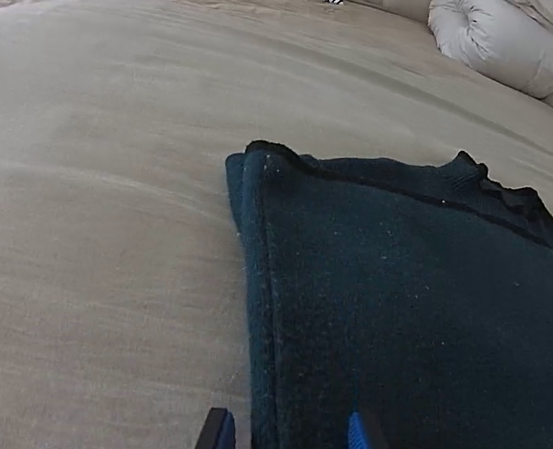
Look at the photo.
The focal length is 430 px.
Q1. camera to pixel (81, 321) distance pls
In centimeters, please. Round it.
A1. The depth is 15 cm.

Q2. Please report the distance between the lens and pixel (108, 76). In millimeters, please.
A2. It's 337 mm away.

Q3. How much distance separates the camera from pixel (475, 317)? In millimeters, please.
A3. 201 mm.

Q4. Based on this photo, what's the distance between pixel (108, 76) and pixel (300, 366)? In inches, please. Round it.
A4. Best guess: 12 in.

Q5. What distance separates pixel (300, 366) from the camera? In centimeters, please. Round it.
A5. Roughly 15 cm.

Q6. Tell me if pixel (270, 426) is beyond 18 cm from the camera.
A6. Nope.

